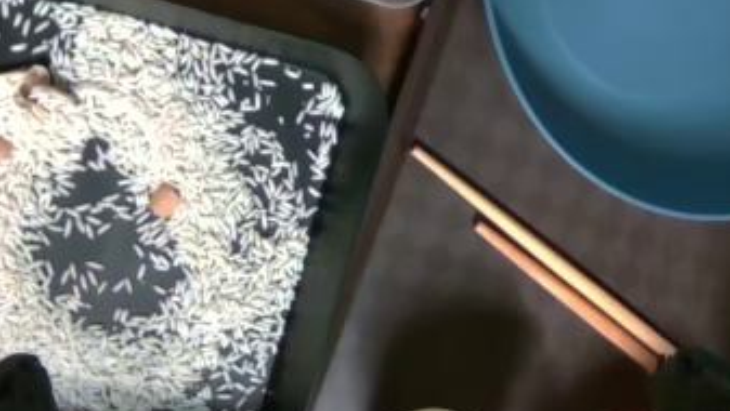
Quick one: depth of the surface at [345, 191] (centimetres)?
I'd estimate 29.3 cm.

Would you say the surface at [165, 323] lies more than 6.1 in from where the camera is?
Yes.

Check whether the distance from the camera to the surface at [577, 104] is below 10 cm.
No.

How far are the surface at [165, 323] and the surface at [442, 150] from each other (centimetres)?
About 13.6 cm.

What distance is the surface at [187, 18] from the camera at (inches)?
The camera is 10.5 in from the surface at [187, 18].

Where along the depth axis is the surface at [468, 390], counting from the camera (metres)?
0.326 m from the camera.

